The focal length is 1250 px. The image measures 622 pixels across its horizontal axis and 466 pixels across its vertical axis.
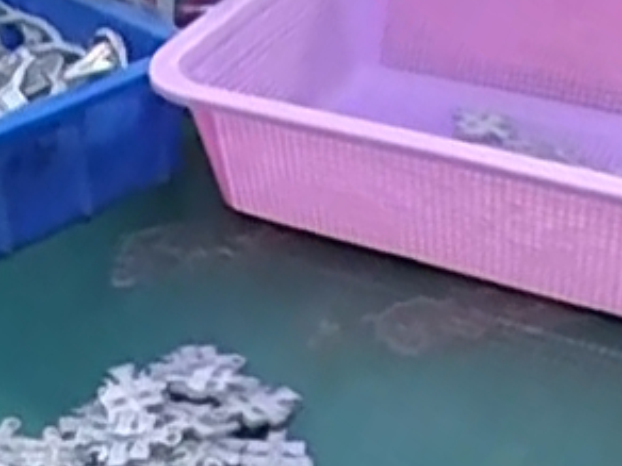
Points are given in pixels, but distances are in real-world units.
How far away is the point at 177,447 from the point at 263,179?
0.155 metres

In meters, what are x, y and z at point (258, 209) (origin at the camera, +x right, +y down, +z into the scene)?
(-0.024, -0.011, 0.586)

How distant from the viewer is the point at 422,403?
48.1 centimetres

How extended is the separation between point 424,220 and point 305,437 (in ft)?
0.388

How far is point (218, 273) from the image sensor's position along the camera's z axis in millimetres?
547

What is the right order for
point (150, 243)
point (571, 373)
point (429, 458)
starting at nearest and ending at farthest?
point (429, 458) < point (571, 373) < point (150, 243)

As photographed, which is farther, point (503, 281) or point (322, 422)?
point (503, 281)

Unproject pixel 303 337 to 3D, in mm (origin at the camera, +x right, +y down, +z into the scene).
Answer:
(-3, 43, 521)

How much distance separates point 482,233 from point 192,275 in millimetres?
124

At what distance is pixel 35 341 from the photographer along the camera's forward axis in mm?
514

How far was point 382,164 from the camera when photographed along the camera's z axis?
51.3 centimetres

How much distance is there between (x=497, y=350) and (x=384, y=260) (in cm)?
7.9

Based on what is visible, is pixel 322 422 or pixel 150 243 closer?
pixel 322 422

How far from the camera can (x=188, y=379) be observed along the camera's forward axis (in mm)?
486

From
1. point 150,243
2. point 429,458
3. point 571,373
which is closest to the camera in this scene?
point 429,458

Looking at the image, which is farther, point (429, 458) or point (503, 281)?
point (503, 281)

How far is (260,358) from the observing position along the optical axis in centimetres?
50.6

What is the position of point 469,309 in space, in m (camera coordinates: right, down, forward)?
(0.067, 0.033, 0.539)

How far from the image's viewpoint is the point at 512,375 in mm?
495

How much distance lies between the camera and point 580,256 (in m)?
0.510

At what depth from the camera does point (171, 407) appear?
0.468 metres

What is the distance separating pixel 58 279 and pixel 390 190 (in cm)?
15.3

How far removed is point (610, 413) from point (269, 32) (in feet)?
0.839
